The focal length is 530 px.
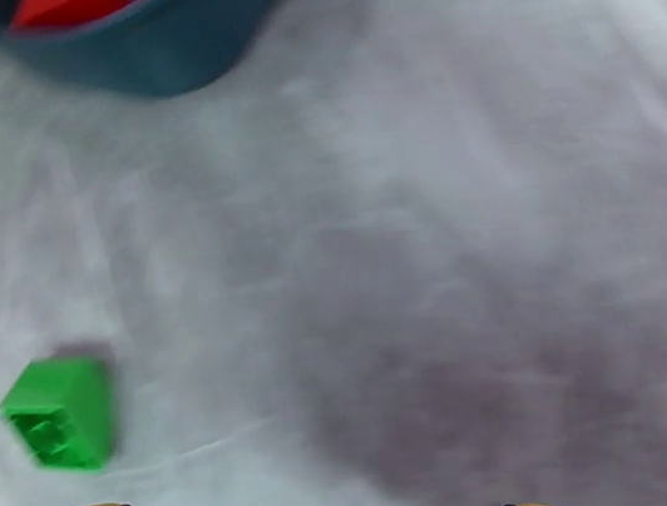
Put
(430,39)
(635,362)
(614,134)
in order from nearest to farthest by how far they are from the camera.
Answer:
(635,362), (614,134), (430,39)

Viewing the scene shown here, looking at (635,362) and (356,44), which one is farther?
(356,44)

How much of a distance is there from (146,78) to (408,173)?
0.102 metres

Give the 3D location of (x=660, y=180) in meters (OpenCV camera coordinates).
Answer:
(0.118, -0.027, 0.162)

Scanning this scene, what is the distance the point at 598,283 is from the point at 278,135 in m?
0.124

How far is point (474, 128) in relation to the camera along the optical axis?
180 millimetres

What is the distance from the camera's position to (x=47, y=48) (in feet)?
0.492

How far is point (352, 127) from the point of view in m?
0.188

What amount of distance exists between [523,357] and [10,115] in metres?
0.259

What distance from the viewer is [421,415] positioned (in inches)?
6.16

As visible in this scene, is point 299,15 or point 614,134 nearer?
point 614,134

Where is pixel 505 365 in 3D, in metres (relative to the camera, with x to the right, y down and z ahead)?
(0.054, 0.034, 0.156)

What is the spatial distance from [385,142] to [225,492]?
13.2cm

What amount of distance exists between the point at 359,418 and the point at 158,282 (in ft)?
0.282

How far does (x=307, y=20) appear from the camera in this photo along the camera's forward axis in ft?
0.678

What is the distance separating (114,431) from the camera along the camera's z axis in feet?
0.564

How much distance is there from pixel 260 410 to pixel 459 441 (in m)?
0.064

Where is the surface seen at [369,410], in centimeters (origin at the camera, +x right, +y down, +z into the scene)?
(1.1, 4.8, 16.0)

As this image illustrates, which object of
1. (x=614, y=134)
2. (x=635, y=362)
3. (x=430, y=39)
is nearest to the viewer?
(x=635, y=362)

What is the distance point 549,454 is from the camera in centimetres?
14.5

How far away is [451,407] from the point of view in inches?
6.12

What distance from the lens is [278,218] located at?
7.21 inches
